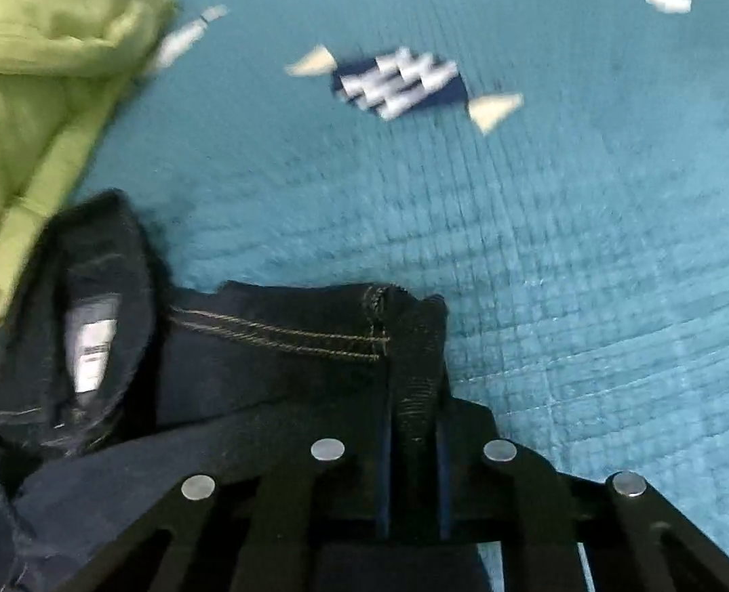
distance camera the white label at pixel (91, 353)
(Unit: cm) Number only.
22.6
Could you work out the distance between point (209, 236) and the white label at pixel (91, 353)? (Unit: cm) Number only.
11.1
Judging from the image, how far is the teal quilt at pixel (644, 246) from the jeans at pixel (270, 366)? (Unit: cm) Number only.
18.1
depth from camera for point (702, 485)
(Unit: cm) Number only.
11.9
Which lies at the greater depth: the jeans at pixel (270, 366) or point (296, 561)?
jeans at pixel (270, 366)
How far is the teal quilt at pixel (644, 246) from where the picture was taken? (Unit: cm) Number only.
16.3
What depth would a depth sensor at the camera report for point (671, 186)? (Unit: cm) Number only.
16.8
